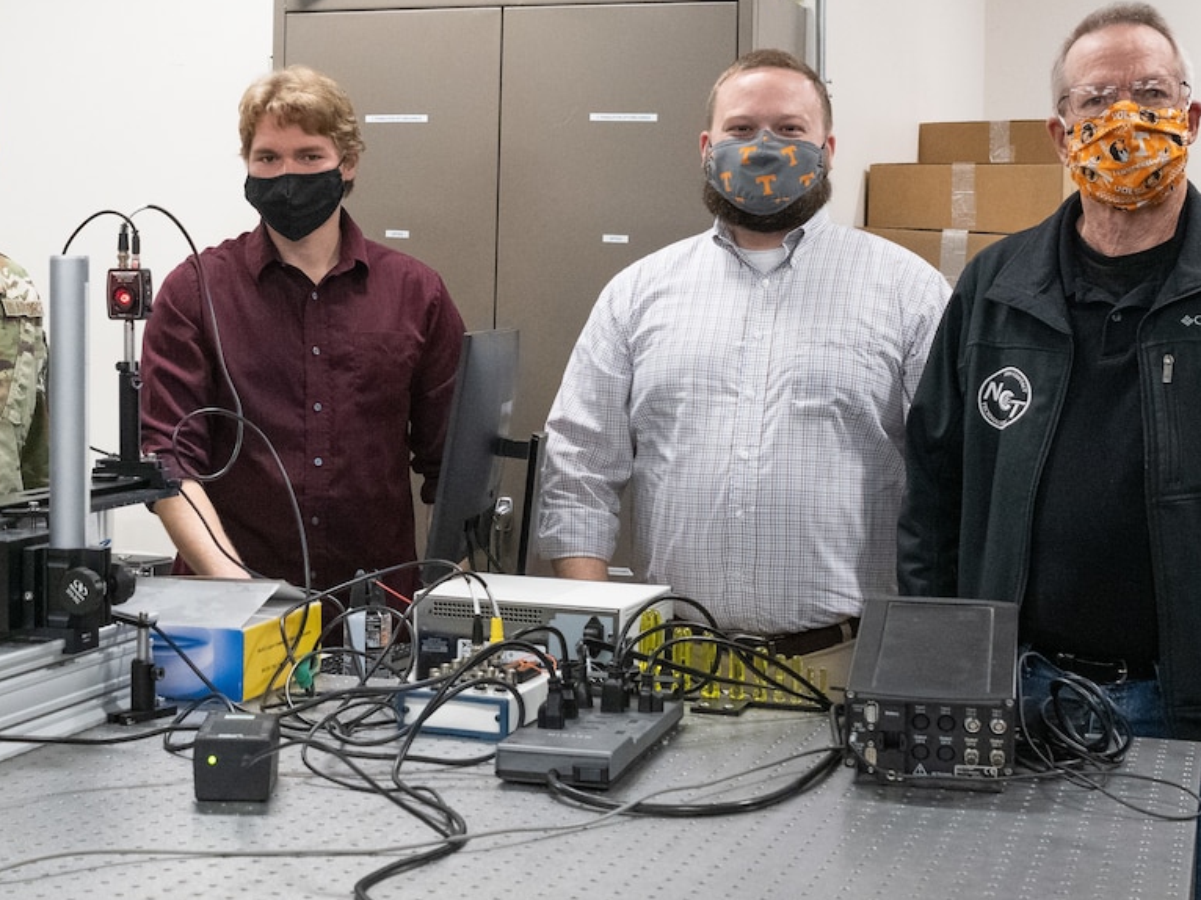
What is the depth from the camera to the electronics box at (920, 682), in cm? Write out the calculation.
Edges: (931, 598), (931, 787)
Real size across the line of sight ~ 16.7 cm
Size in pixels = 787 - 598 = 189 px
Focal length ~ 1980 px
Depth = focal length * real size / size in pixels = 1980 * 16.7 / 189 = 175.0 cm
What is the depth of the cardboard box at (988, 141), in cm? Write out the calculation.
Edges: (918, 141), (1052, 141)
Real size across the line of sight ~ 30.9 cm
Size in pixels = 1052 - 918 = 134 px
Depth = focal length * real size / size in pixels = 1980 * 30.9 / 134 = 456.6 cm
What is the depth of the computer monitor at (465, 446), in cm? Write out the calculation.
Edges: (494, 330), (454, 562)
Real size across the line of sight ~ 32.2 cm
Size in pixels = sqrt((494 - 454)**2 + (562 - 330)**2) = 235 px
Depth = focal length * real size / size in pixels = 1980 * 32.2 / 235 = 271.3 cm
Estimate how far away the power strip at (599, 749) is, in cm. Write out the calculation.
Edges: (495, 751), (676, 728)
Real size across the line of sight ~ 16.2 cm
Size in pixels = sqrt((676 - 495)**2 + (751 - 728)**2) = 182 px
Depth = focal length * real size / size in pixels = 1980 * 16.2 / 182 = 176.2 cm
